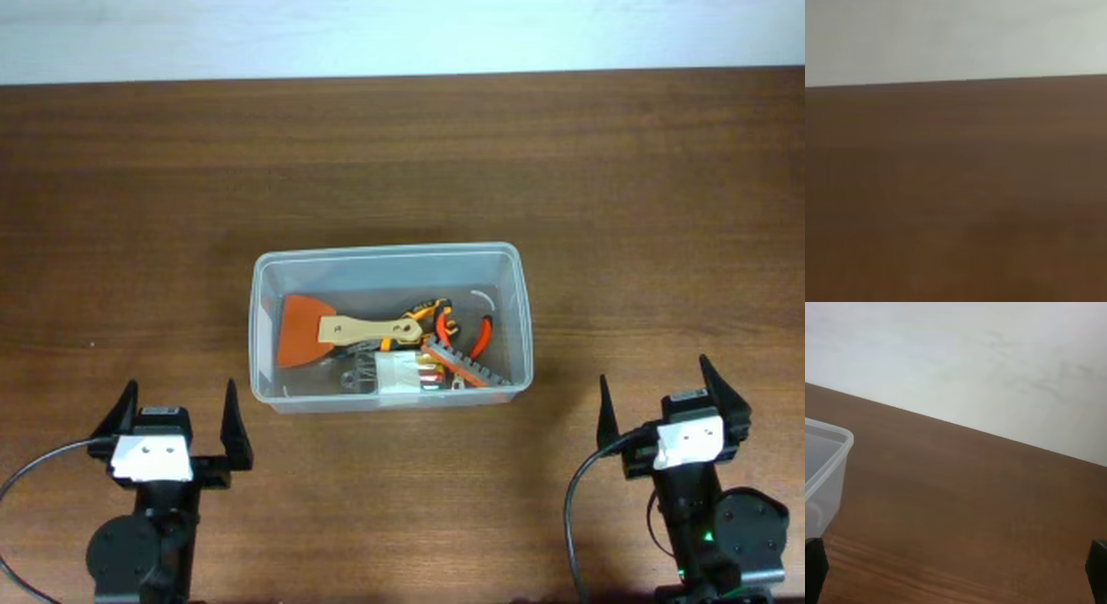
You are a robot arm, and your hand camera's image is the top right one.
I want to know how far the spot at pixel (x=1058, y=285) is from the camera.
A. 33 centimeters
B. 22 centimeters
A
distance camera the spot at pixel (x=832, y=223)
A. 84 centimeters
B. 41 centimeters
B
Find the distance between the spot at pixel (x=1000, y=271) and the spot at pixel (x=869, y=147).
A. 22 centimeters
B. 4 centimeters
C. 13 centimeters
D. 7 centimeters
A
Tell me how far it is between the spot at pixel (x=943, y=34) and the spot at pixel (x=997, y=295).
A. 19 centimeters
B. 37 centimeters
B
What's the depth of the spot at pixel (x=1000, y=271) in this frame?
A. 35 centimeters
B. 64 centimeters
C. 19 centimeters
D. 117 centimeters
A
